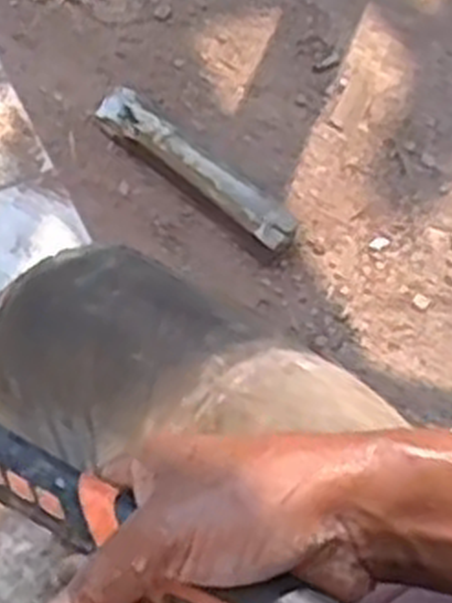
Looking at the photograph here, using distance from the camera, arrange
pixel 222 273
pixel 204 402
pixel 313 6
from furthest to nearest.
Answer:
pixel 313 6 > pixel 222 273 > pixel 204 402

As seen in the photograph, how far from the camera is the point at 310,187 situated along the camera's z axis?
972mm

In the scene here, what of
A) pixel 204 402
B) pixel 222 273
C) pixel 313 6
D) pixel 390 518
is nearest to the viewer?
pixel 390 518

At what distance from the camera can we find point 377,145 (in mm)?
1001

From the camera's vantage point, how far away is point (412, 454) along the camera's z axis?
1.224 feet

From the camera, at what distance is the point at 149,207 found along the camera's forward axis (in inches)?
36.66

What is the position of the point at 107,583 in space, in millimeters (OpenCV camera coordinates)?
(-43, 102, 375)

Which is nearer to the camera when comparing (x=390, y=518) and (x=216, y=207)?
(x=390, y=518)

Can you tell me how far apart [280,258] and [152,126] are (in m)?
0.167

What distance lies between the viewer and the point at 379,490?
369mm

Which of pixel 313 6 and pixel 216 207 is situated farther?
pixel 313 6

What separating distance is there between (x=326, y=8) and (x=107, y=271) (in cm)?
59.2

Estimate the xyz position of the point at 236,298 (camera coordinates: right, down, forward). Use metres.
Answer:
(0.009, -0.003, 0.903)

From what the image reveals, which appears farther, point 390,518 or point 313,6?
point 313,6

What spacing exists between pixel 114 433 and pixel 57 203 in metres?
0.442

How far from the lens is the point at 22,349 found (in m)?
0.564

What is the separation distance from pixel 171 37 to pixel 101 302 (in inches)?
21.46

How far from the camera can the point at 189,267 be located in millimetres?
912

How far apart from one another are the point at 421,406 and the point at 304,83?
350 millimetres

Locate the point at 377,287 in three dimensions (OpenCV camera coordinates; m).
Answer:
(0.134, -0.012, 0.927)

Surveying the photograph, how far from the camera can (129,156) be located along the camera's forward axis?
0.948 metres

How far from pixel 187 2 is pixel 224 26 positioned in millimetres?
47

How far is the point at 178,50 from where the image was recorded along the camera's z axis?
1.025 m
